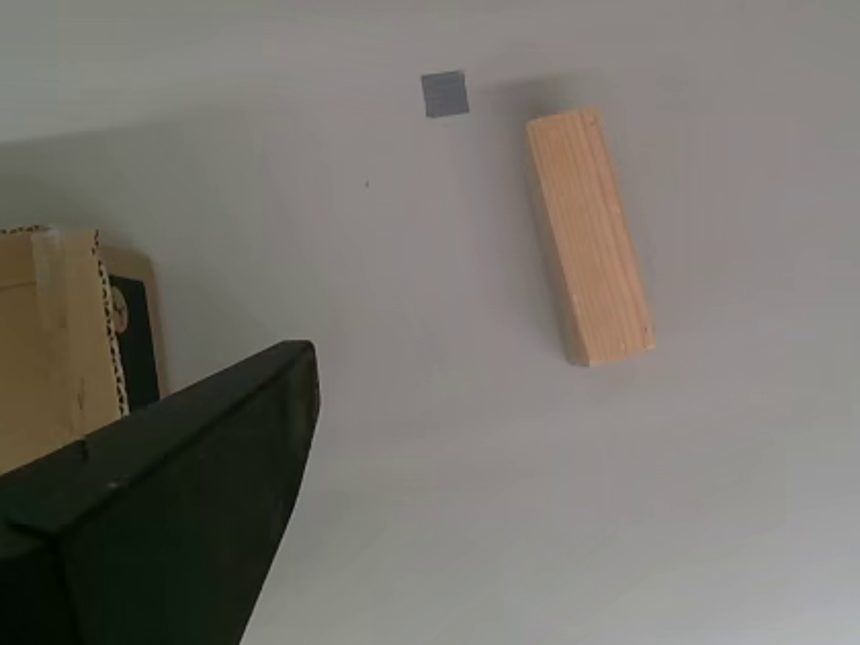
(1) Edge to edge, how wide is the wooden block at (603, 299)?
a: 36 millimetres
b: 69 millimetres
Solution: a
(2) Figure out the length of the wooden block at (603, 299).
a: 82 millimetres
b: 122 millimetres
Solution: b
